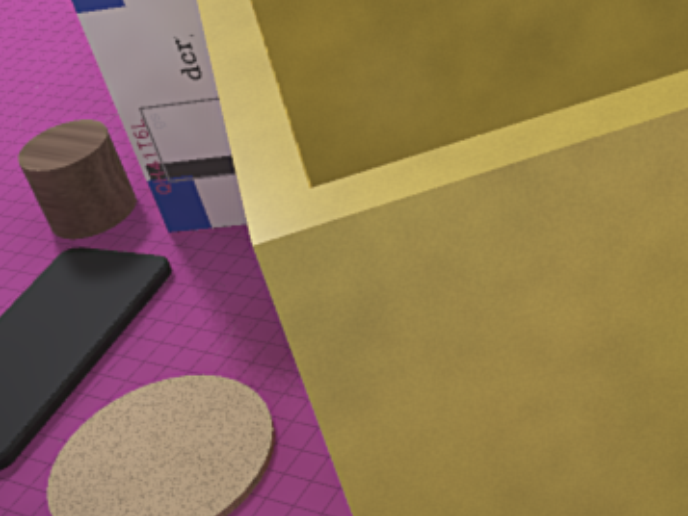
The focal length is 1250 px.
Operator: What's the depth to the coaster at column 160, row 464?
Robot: 52.7 cm.
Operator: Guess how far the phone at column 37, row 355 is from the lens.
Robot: 60.4 cm.
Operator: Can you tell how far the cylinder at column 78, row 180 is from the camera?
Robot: 67.4 cm.
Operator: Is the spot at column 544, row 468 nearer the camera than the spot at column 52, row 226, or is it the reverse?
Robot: The spot at column 544, row 468.
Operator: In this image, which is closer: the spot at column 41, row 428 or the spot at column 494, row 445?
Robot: The spot at column 494, row 445.
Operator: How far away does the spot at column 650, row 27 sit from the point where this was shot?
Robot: 56.1 cm.
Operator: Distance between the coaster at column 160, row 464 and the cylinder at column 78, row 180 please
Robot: 20.4 cm.
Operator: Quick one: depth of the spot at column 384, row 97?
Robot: 55.7 cm.
